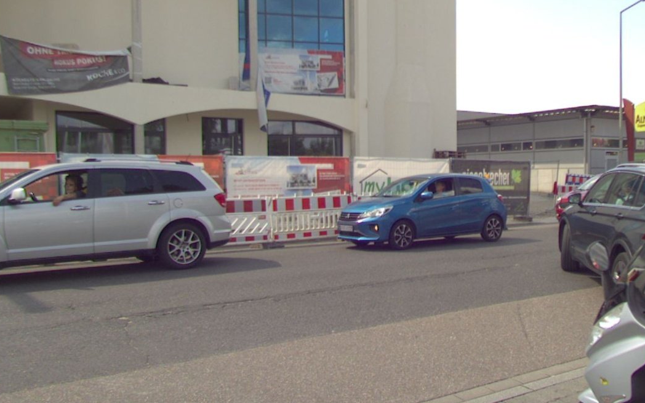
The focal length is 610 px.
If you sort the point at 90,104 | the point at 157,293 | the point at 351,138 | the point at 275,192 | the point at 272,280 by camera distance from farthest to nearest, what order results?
the point at 351,138
the point at 90,104
the point at 275,192
the point at 272,280
the point at 157,293

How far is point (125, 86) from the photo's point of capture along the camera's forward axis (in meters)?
20.8

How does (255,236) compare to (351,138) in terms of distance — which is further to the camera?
(351,138)

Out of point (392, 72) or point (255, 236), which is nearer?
point (255, 236)

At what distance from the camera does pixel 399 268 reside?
963 centimetres

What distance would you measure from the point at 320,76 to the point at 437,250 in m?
14.8

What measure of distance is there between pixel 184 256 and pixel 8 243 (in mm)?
2367

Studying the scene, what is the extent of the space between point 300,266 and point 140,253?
243 centimetres

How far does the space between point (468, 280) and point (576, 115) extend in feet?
89.8

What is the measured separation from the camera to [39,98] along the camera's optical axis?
19.6m

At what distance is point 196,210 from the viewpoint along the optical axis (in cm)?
994

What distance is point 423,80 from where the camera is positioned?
26.9 meters

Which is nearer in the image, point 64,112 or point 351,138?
point 64,112

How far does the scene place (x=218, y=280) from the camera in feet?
28.8

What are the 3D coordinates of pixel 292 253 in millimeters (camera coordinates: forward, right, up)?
(12197, -576, -999)

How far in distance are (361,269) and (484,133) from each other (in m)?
31.7

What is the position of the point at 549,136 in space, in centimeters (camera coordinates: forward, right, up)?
(3439, 1315, 363)

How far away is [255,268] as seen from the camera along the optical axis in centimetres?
996

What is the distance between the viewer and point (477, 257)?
10.8 metres

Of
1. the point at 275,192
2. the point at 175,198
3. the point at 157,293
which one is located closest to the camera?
the point at 157,293

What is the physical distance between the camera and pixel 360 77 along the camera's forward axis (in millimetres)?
24783

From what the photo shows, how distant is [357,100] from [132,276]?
54.6ft

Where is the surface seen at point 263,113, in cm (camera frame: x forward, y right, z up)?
(2277, -212, 314)
